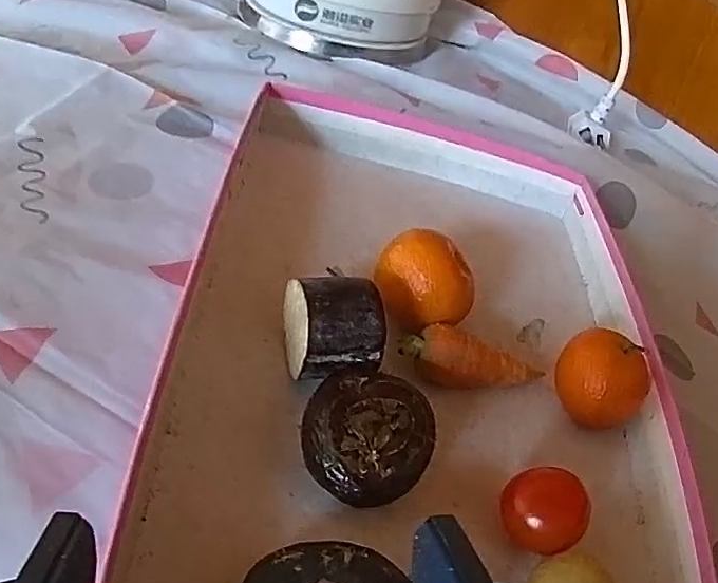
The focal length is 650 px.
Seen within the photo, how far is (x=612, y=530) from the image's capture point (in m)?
0.219

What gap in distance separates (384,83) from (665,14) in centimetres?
27.4

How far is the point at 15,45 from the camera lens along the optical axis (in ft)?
1.174

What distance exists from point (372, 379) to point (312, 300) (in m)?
0.032

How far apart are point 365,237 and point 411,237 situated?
0.172 ft

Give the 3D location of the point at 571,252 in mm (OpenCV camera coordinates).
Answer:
(117, -22, 343)

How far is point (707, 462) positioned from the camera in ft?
0.881

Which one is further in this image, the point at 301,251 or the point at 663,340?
the point at 663,340

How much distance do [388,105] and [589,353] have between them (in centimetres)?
21.5

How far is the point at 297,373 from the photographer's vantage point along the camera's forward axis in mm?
213

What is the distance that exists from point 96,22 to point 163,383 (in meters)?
0.341

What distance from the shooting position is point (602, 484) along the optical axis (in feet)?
0.767

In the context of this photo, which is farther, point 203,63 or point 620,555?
point 203,63

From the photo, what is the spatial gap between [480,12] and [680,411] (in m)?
0.398

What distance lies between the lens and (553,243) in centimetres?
34.3

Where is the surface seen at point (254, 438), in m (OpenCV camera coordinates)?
(-0.033, 0.047, 0.204)

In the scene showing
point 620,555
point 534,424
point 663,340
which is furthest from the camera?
point 663,340

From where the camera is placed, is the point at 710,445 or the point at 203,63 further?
the point at 203,63

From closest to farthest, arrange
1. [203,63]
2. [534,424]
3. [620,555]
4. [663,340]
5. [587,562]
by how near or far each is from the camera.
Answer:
[587,562] < [620,555] < [534,424] < [663,340] < [203,63]

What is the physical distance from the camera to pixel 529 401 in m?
0.253

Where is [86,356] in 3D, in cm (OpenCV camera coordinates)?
(-9.3, 2.2, 20.9)

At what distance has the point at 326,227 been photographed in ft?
0.968

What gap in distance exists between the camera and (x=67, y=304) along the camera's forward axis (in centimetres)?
22.4
